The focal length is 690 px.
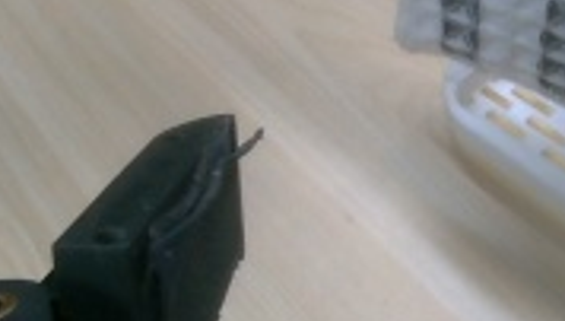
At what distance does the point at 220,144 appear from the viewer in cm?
9.1

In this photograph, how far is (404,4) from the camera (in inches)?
8.92

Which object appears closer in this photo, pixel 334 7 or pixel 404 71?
pixel 404 71

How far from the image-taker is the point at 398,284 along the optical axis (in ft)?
0.891

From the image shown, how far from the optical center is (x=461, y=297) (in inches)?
10.27

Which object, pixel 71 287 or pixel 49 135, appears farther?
pixel 49 135

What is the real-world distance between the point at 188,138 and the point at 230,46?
29.0 centimetres

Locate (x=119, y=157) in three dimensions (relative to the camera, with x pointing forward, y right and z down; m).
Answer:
(0.348, -0.076, -0.002)

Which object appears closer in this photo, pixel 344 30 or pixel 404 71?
pixel 404 71

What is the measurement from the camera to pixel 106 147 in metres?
0.353

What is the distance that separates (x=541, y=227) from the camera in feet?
0.879

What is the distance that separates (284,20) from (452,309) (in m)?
0.189

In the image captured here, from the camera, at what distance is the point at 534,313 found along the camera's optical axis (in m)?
0.250

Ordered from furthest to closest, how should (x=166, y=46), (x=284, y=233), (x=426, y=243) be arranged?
(x=166, y=46) → (x=284, y=233) → (x=426, y=243)

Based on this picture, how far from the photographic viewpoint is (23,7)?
43.8 cm

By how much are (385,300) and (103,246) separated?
21.4cm

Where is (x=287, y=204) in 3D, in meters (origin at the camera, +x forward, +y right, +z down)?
(0.307, 0.003, 0.019)

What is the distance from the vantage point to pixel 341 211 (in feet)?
0.978

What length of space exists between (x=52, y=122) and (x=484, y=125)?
22.1cm

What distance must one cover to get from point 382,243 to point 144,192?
0.215 metres

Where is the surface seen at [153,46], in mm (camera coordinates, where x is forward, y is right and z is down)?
(390, -68, -63)

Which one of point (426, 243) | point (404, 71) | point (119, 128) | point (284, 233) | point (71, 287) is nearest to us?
point (71, 287)

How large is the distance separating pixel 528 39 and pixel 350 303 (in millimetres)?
126
